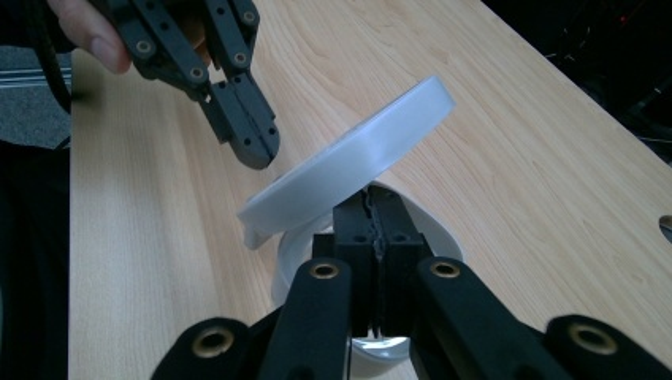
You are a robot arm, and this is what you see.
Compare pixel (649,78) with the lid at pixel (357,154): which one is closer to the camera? the lid at pixel (357,154)
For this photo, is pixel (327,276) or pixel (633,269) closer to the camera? pixel (327,276)
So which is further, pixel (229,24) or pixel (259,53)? pixel (259,53)
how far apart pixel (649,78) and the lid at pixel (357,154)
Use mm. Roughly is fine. roughly 2221 mm
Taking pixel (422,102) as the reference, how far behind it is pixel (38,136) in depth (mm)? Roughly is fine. roughly 1022 mm
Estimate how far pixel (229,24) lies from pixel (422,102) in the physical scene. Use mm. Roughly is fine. roughly 128 mm
